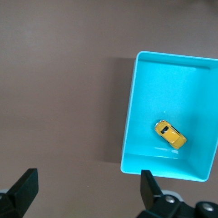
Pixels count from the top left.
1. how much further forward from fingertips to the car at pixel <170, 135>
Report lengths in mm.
about 351 mm
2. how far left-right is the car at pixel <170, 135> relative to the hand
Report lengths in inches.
right by 8.5 in
